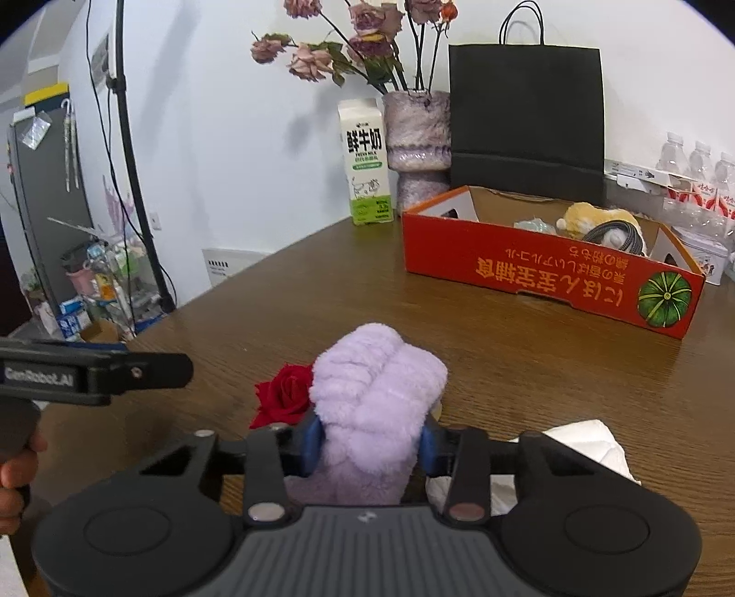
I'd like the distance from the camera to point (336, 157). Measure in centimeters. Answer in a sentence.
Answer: Relative to the camera, point (336, 157) sits at a depth of 72.2 centimeters.
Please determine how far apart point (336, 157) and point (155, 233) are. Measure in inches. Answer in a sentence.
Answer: From point (336, 157) to point (155, 233) it is 43.9 inches.
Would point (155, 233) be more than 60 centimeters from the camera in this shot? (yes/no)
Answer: yes
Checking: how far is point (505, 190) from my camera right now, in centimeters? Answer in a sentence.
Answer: The z-distance from the camera to point (505, 190) is 47.9 centimeters.
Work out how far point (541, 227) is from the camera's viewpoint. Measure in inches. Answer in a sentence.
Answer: The z-distance from the camera to point (541, 227) is 13.2 inches.
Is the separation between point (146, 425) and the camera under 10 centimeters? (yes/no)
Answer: no
